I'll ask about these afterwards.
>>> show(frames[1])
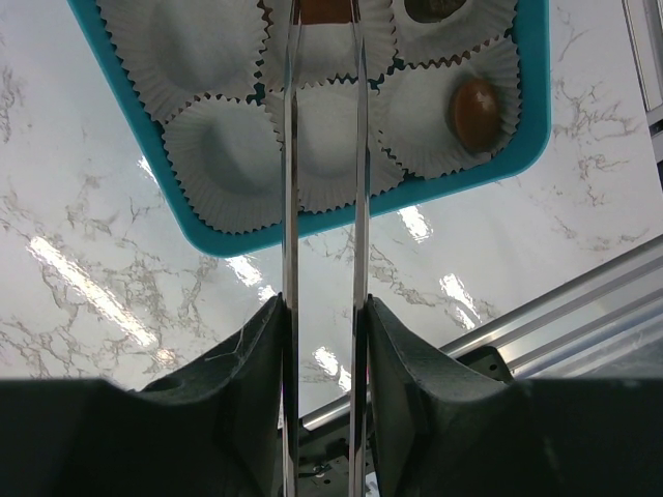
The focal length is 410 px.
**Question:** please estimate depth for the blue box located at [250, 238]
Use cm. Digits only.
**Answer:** 22.1

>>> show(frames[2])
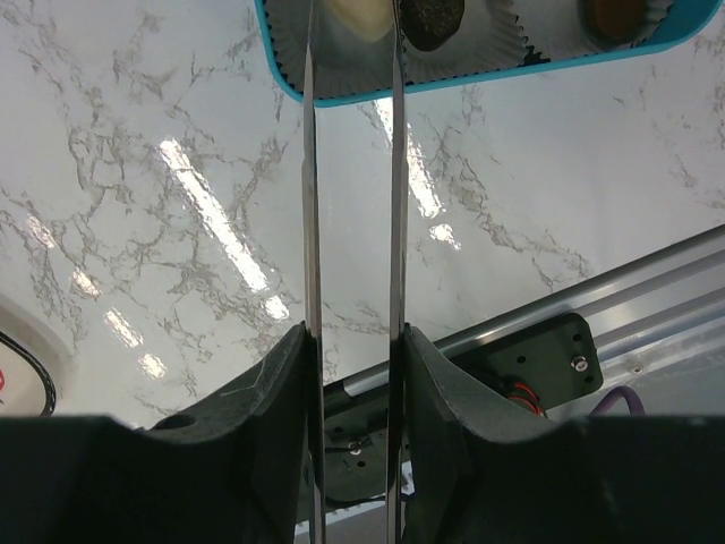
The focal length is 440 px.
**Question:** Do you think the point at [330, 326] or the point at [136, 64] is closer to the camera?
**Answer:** point at [136, 64]

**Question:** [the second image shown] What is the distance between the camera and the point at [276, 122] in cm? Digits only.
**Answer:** 24.0

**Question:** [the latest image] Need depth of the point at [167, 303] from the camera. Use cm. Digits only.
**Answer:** 28.4

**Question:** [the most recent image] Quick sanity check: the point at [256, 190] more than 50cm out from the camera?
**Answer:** no

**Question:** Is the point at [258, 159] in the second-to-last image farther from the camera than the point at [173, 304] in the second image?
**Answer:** no

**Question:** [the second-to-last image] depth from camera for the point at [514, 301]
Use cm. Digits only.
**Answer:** 30.4

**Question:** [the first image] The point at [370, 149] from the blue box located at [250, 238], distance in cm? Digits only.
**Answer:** 8.1

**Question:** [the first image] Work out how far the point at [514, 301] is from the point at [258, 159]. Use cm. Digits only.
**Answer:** 21.4

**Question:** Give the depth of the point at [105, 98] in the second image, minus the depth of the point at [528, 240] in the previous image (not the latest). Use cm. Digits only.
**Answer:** -5.1

